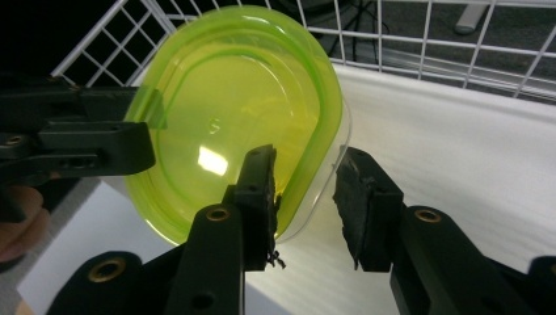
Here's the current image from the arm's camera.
The white floor at (459, 143) appears at a camera distance of 0.150 m.
In this image, the depth of the spot at pixel (100, 96) is roughly 0.147 m.
Along the camera's viewing axis, the spot at pixel (464, 196) is 0.138 m out.
Of the spot at pixel (552, 208) and the spot at pixel (320, 113), the shallower in depth is the spot at pixel (320, 113).
Taking the spot at pixel (277, 24) as the reference, the spot at pixel (510, 152) is farther away by 0.032 m.
The white floor at (459, 143) lies at a distance from the spot at pixel (100, 96) of about 0.190 m.
